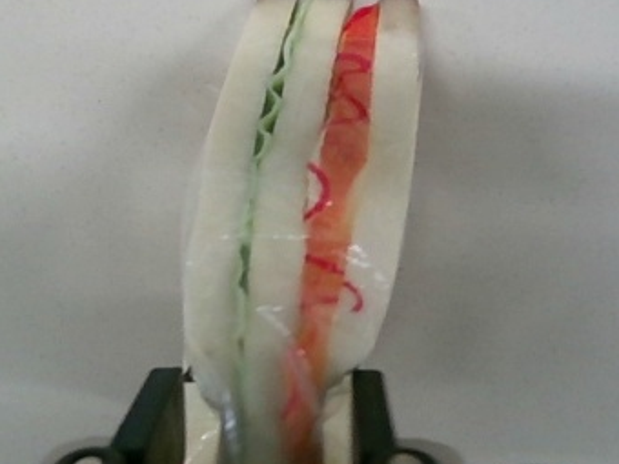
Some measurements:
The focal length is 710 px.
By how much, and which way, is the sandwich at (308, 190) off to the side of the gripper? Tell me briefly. About 0.4 in right, I think.
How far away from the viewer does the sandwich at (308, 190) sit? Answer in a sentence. That's 6.0 in.
